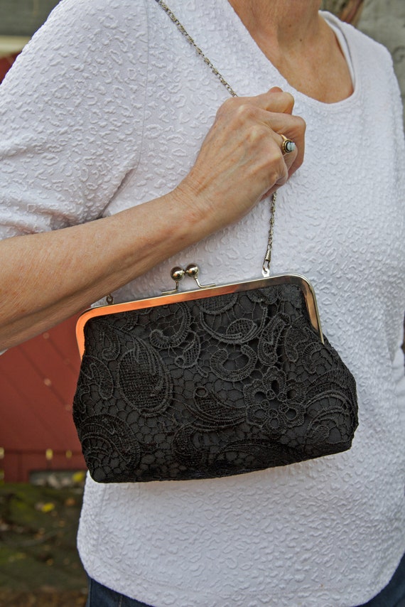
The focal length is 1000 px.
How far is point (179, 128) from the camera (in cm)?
81.7
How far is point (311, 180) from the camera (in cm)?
87.2
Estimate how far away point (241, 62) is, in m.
0.86
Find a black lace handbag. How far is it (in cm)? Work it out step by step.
Pixel: (209, 382)
Edge pixels: (75, 397), (346, 367)
Span in the image = √((346 - 75)² + (397 - 367)²) = 273 px
True span ≈ 22.0 cm
Distance from the camera = focal length · true span / span in the image = 1000 · 22.0 / 273 = 80.6 cm
